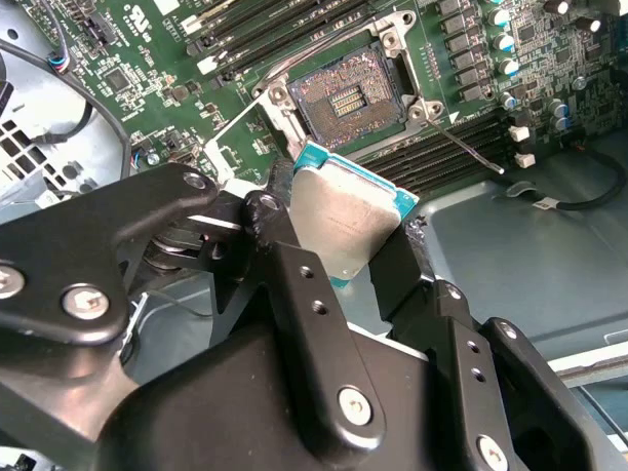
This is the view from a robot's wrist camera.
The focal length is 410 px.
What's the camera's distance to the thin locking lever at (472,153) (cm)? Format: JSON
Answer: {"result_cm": 26.7}
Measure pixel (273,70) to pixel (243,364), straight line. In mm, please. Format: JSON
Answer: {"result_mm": 205}
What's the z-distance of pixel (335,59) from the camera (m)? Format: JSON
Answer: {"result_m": 0.232}
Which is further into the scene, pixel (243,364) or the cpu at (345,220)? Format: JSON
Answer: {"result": "cpu at (345,220)"}
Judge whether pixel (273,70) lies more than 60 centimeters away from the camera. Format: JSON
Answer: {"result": false}
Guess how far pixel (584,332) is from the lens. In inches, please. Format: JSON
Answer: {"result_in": 7.1}
